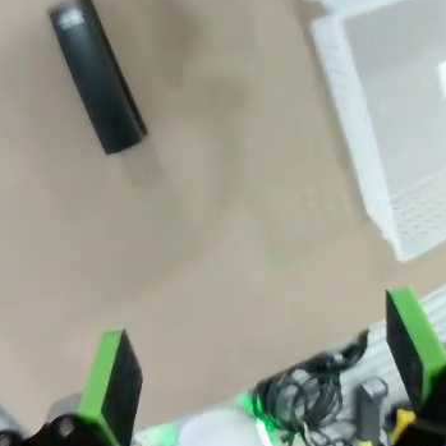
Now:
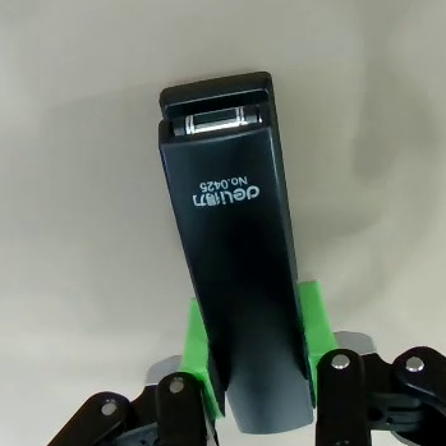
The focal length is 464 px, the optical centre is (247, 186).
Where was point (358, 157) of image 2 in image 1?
[138, 21]
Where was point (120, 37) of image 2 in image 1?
out of view
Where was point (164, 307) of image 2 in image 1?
[69, 132]
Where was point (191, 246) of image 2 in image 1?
[58, 37]
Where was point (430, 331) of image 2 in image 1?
[236, 134]
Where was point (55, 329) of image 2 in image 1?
[14, 167]
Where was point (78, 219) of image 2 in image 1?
[22, 81]
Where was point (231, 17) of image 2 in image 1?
out of view
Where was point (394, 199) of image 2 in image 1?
[165, 40]
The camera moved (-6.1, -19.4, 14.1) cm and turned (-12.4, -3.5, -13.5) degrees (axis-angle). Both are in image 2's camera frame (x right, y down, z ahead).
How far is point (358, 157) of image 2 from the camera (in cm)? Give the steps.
Match in image 1: (138, 21)
Lens distortion: too large to triangulate
Depth by eye ≈ 15.3 cm
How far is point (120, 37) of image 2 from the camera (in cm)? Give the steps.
Match in image 1: out of view, so can't triangulate
Depth by eye ≈ 12.3 cm
